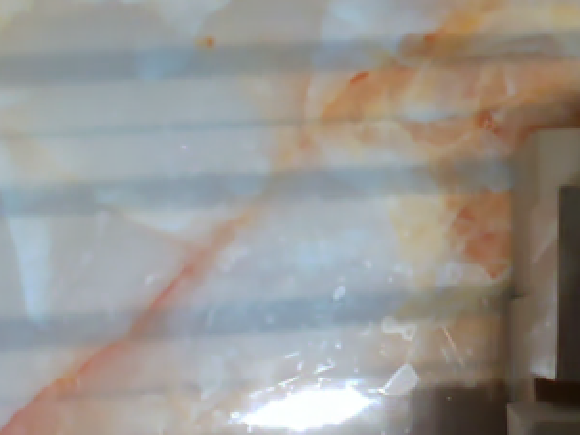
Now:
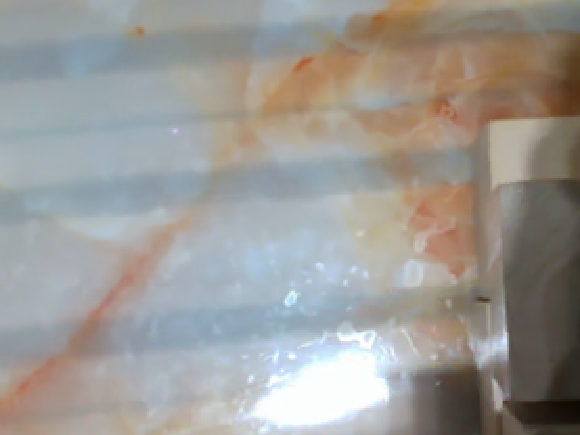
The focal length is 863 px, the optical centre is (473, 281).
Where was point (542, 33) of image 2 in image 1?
[578, 57]
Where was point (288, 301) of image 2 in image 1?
[336, 295]
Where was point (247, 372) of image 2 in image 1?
[297, 360]
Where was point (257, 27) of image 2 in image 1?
[317, 42]
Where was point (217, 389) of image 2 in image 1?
[267, 375]
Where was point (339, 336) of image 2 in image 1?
[383, 328]
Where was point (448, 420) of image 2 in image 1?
[481, 411]
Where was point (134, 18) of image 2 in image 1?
[205, 30]
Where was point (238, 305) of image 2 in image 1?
[289, 297]
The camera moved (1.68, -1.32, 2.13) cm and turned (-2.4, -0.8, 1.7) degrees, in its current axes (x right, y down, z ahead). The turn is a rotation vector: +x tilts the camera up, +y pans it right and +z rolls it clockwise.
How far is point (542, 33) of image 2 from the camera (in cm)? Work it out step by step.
Same point in image 1: (578, 57)
Lens distortion: small
Without the rotation = (578, 57) rotated by (2.4, 0.8, -1.7) degrees = (584, 14)
Disparity in x = 584 − 542 = 42 px
Pixels from centre = 584 − 473 = 111 px
Depth = (focal length × move right − pixels from centre × move ahead) / disparity = (863 × 1.68 − 111 × 2.13) / 42 = (1449.84 − 236.43) / 42 = 1213.41 / 42 = 28.9 cm
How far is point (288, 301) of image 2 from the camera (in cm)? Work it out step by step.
Same point in image 1: (336, 295)
Lens distortion: small
Without the rotation = (336, 295) rotated by (2.4, 0.8, -1.7) degrees = (348, 263)
Disparity in x = 348 − 288 = 60 px
Pixels from centre = 348 − 473 = -125 px
Depth = (focal length × move right − pixels from centre × move ahead) / disparity = (863 × 1.68 − (-125) × 2.13) / 60 = (1449.84 − (-266.25)) / 60 = 1716.09 / 60 = 28.6 cm
